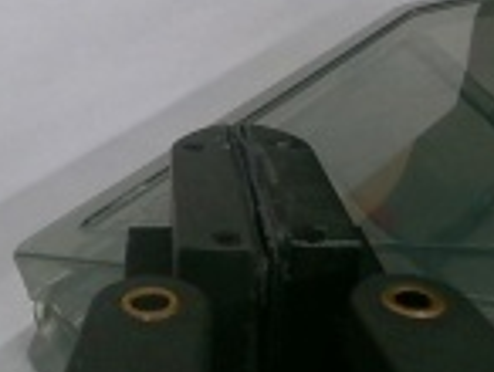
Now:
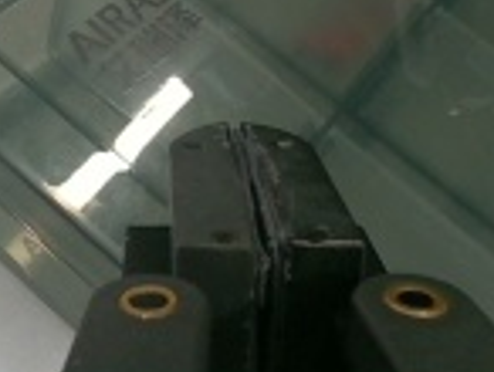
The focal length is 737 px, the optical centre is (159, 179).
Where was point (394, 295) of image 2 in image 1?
on the gripper
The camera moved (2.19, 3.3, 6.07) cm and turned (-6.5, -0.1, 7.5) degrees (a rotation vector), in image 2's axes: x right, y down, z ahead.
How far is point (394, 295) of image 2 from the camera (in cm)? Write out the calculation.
Match in image 1: it moves with the camera, so can't triangulate
Depth by eye ~ 7.4 cm
